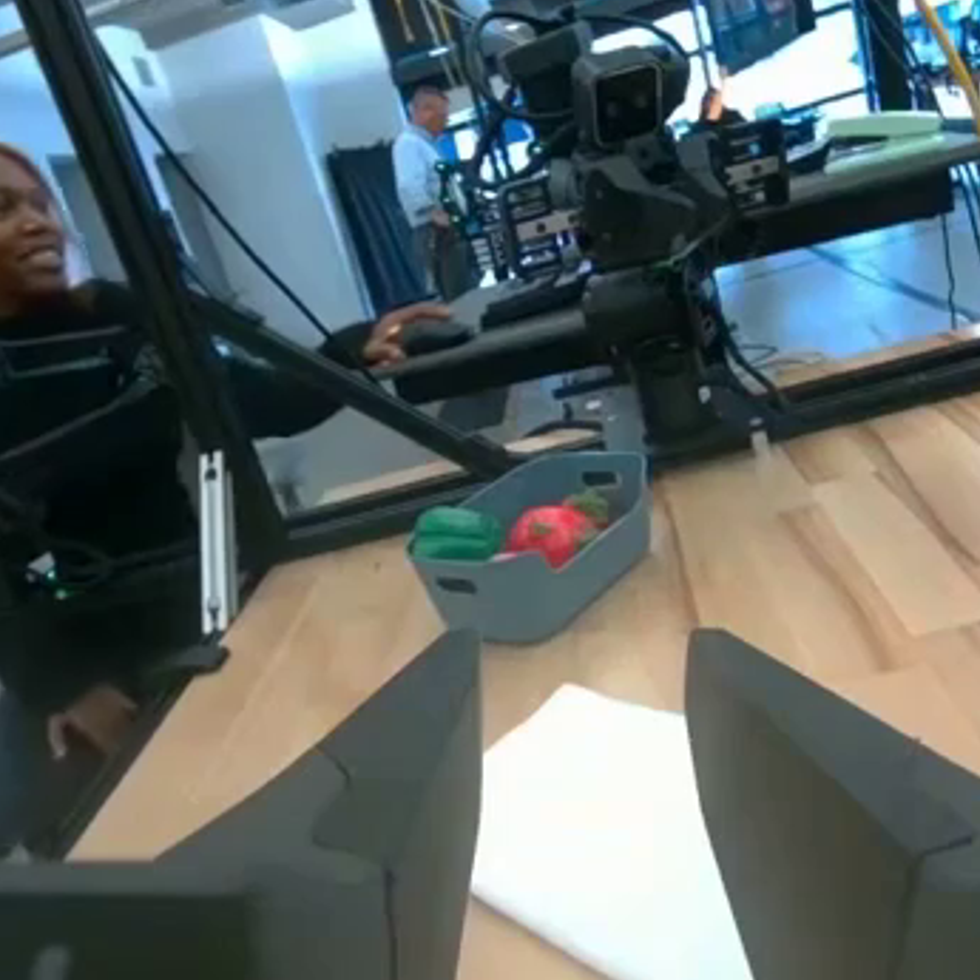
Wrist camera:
The fingertips would come level with the tupperware at 532,569 after a forward move of 368 mm.
